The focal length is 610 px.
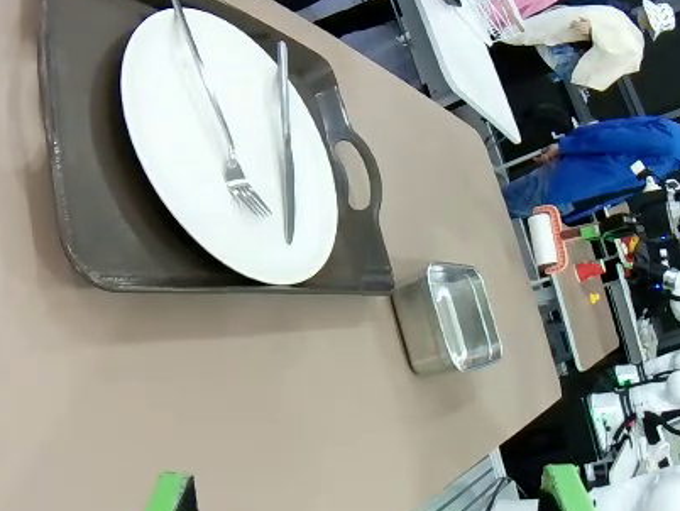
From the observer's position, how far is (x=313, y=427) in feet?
1.605

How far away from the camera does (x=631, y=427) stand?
83.72 inches

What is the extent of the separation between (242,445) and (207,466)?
0.040 metres

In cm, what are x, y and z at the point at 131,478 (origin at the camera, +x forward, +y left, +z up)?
(32.9, 12.4, -12.8)

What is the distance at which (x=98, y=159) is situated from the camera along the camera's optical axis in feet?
1.278

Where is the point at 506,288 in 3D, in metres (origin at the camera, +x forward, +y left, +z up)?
(1.070, -0.297, -0.056)

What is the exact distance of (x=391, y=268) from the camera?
2.130 feet

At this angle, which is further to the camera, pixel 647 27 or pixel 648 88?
pixel 648 88

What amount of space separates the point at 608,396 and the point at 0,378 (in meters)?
2.176

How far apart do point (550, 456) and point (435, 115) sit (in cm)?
140.6

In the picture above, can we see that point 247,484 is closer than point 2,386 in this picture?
No

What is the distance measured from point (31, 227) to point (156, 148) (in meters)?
0.119

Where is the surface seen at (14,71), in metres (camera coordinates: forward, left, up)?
(0.353, 0.212, 0.124)

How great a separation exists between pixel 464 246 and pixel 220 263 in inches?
22.61

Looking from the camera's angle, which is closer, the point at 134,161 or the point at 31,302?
the point at 31,302

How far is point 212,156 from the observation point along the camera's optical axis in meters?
0.477

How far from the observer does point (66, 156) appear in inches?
14.45

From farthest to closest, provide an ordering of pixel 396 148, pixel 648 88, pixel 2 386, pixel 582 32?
pixel 648 88 → pixel 582 32 → pixel 396 148 → pixel 2 386

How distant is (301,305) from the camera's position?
537 millimetres

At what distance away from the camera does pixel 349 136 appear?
67.7cm

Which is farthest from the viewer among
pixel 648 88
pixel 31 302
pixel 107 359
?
pixel 648 88

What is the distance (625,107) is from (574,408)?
3382mm

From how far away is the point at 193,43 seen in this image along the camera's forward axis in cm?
48.6
